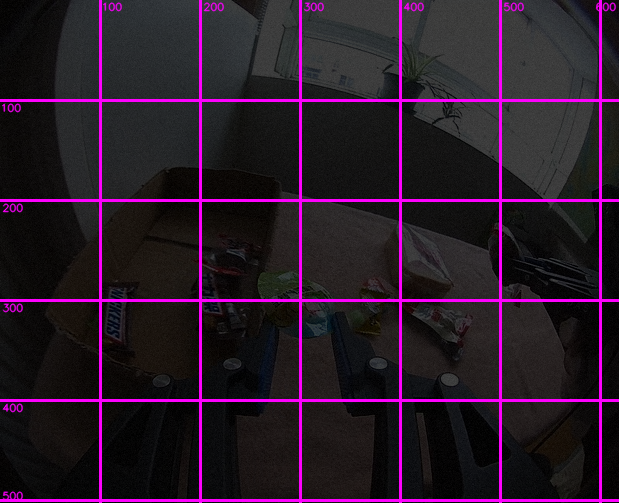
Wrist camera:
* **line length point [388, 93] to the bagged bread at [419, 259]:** 64.8 centimetres
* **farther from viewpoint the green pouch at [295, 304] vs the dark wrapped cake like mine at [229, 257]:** The dark wrapped cake like mine
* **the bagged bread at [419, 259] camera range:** 27.2 centimetres
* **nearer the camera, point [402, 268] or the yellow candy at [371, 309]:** The yellow candy at [371, 309]
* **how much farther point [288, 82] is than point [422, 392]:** 52.7 centimetres
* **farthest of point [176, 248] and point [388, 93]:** Point [388, 93]
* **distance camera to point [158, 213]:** 27.0 centimetres
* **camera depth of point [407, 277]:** 26.0 centimetres
